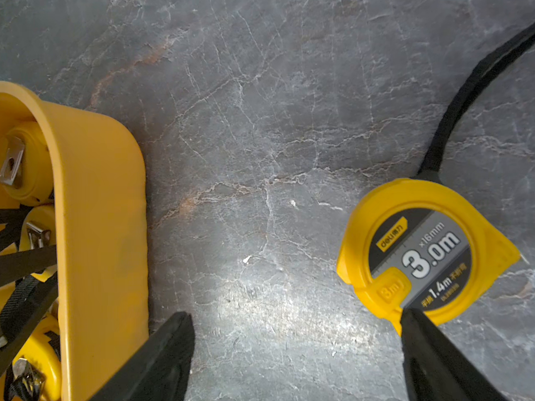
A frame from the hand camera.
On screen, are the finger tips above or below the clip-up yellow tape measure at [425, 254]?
Below.

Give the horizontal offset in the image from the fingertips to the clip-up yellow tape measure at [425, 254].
53 mm to the right.

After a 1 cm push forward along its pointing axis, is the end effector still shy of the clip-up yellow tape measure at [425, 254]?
Yes.

